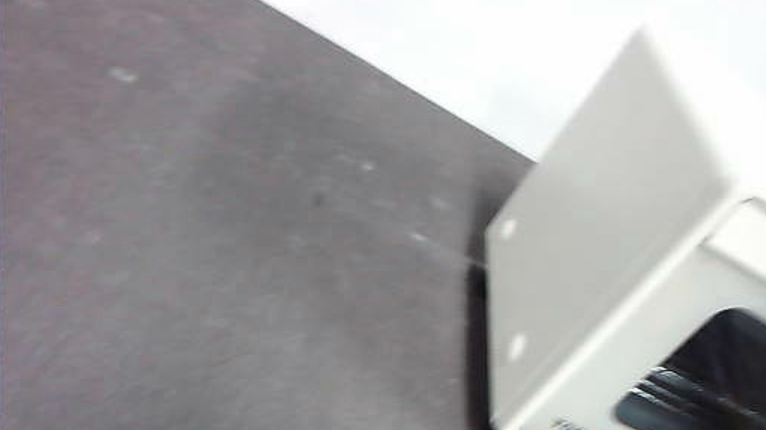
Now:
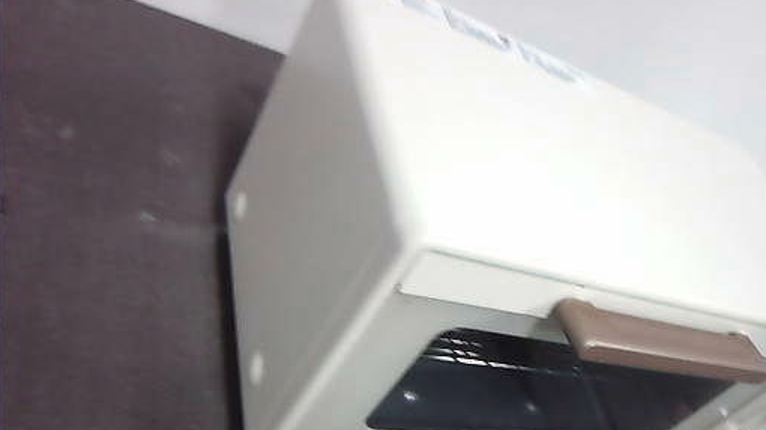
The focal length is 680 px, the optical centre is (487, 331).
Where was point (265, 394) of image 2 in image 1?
[522, 369]
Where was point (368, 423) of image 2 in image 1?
[615, 412]
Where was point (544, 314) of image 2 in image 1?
out of view
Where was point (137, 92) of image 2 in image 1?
[419, 154]
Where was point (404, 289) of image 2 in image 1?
[714, 241]
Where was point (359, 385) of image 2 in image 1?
[627, 358]
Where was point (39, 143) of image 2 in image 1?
[348, 168]
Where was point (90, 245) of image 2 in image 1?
[377, 245]
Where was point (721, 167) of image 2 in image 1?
out of view
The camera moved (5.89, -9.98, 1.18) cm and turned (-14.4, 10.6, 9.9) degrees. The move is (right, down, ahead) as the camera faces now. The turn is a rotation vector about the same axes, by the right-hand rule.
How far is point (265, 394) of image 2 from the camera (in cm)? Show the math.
Same point in image 1: (522, 369)
Lens distortion: small
Corrected for the turn = (522, 369) rotated by (14.4, -10.6, -9.9) degrees = (386, 201)
Shift in y = 201 - 394 = -193 px
Pixels from centre = 201 - 331 = -130 px
Depth = (focal length × move down - pixels from centre × move ahead) / shift = (680 × (-9.98) - (-130) × 1.18) / (-193) = (-6786.4 - (-153.4)) / (-193) = -6633 / (-193) = 34.4 cm
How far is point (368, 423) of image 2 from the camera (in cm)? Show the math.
Same point in image 1: (615, 412)
Lens distortion: small
Corrected for the turn = (615, 412) rotated by (14.4, -10.6, -9.9) degrees = (485, 228)
Shift in y = 228 - 423 = -195 px
Pixels from centre = 228 - 331 = -103 px
Depth = (focal length × move down - pixels from centre × move ahead) / shift = (680 × (-9.98) - (-103) × 1.18) / (-195) = (-6786.4 - (-121.54)) / (-195) = -6664.86 / (-195) = 34.2 cm
